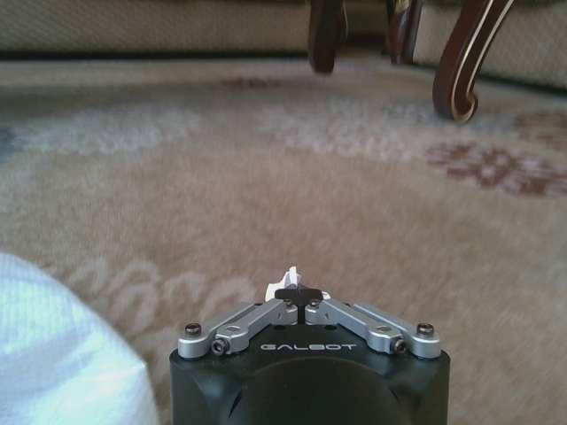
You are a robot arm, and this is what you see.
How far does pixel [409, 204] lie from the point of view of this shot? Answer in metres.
about 0.42 meters

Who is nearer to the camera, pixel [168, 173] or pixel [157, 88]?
pixel [168, 173]

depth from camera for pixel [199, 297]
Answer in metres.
about 0.28 meters

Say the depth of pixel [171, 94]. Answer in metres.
about 0.93 meters

